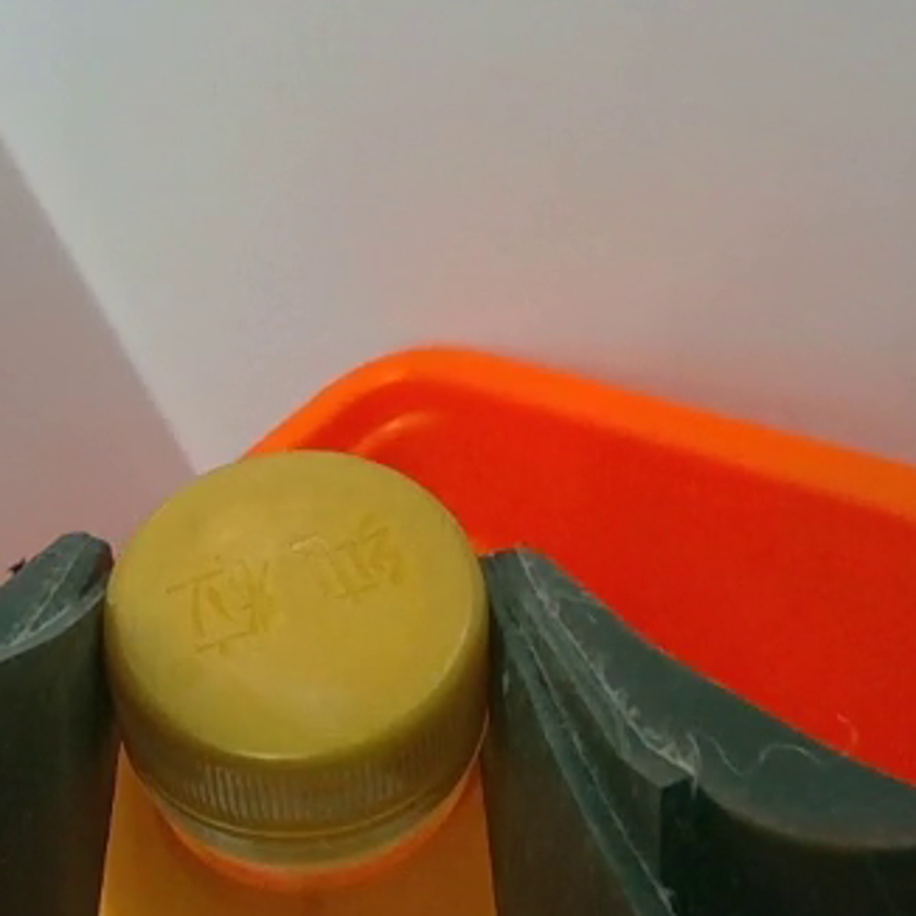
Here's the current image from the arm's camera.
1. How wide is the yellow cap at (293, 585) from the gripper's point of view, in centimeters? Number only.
3.7
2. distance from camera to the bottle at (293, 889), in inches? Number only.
5.0
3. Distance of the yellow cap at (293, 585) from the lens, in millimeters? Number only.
122
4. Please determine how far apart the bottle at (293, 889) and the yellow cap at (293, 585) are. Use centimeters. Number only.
3.2
